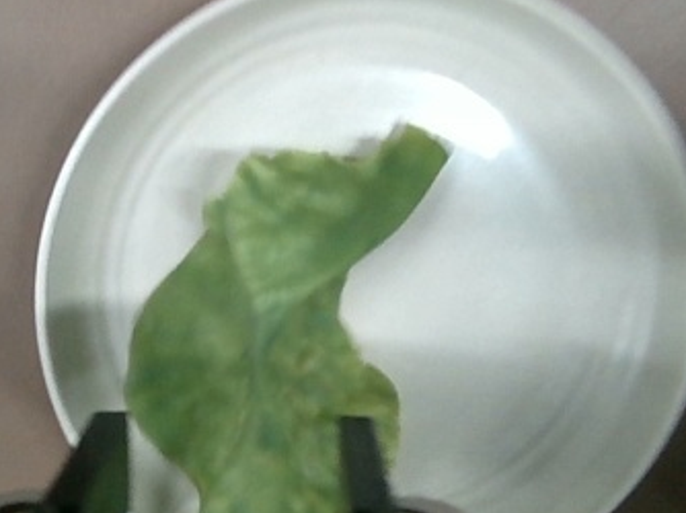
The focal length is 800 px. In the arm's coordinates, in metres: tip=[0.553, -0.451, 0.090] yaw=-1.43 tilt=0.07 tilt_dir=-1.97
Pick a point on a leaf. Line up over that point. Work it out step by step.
Leaf: pixel (265, 368)
Spot straight below the gripper: (232, 432)
Gap right in the picture: about 0.009 m
Gap up in the picture: about 0.013 m
Picture right, in the arm's axes = (cos(yaw), sin(yaw)) = (cos(-1.43), sin(-1.43)) = (0.140, -0.990)
Picture up, in the arm's axes = (-sin(yaw), cos(yaw)) = (0.990, 0.140)
Move = gap right * picture right + gap up * picture up = 0.009 * (0.140, -0.990) + 0.013 * (0.990, 0.140) = (0.014, -0.007) m
Goal = tip + move = (0.553, -0.451) + (0.014, -0.007) = (0.567, -0.458) m
Length of the move = sqrt(0.014^2 + (-0.007)^2) = 0.016 m
Lined up to begin with (within 0.02 m)? 0.016 < 0.02, so yes
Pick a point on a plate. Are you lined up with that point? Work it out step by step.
Plate: pixel (541, 298)
Spot straight below the gripper: (232, 432)
Gap right in the picture: about 0.098 m
Gap up in the picture: about 0.012 m
Picture right, in the arm's axes = (cos(yaw), sin(yaw)) = (cos(-1.43), sin(-1.43)) = (0.140, -0.990)
Picture up, in the arm's axes = (-sin(yaw), cos(yaw)) = (0.990, 0.140)
Move = gap right * picture right + gap up * picture up = 0.098 * (0.140, -0.990) + 0.012 * (0.990, 0.140) = (0.026, -0.095) m
Goal = tip + move = (0.553, -0.451) + (0.026, -0.095) = (0.579, -0.546) m
Length of the move = sqrt(0.026^2 + (-0.095)^2) = 0.098 m
Lined up (within 0.02 m)? 0.098 >= 0.02, so no
